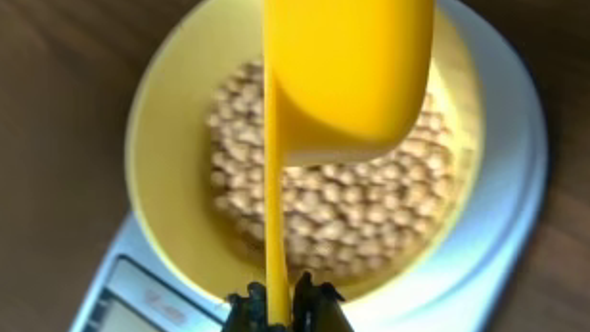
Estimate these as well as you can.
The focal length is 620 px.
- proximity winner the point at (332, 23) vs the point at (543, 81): point at (332, 23)
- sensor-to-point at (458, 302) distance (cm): 23
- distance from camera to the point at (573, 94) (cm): 25
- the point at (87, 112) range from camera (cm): 34
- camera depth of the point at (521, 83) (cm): 23
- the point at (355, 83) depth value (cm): 10
